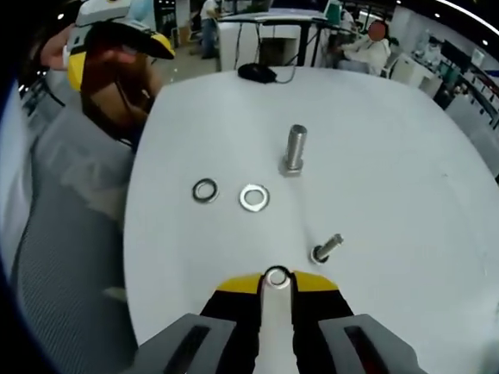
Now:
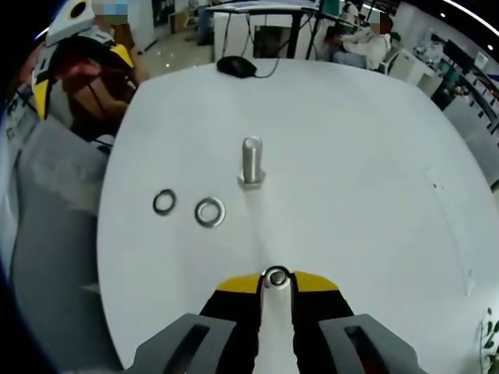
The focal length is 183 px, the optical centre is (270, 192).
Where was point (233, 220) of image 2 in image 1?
[277, 205]
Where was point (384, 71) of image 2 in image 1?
[387, 77]
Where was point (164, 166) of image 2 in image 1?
[200, 158]
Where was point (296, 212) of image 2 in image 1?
[334, 196]
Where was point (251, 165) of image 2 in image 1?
[295, 150]
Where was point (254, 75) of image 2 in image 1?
[275, 80]
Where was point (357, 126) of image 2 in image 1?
[373, 124]
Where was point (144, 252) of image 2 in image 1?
[182, 240]
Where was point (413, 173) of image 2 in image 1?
[425, 164]
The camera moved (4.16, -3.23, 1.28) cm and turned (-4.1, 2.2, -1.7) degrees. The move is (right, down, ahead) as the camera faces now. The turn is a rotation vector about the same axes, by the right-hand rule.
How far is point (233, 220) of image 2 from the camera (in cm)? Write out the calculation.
Match in image 1: (277, 205)
Lens distortion: small
With the camera's turn undone = (277, 205) rotated by (4.1, -2.2, 1.7) degrees = (270, 192)
Parallax in x = 270 − 233 = 37 px
Pixels from centre = 270 − 270 = 0 px
Depth = (focal length × move right − pixels from centre × move ahead) ÷ parallax = (183 × 4.16 − 0 × 1.28) ÷ 37 = (761.28 − 0) ÷ 37 = 761.28 ÷ 37 = 20.6 cm
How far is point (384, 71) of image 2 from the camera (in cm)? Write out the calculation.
Match in image 1: (387, 77)
Lens distortion: too large to triangulate
Estimated depth ≈ 133.4 cm
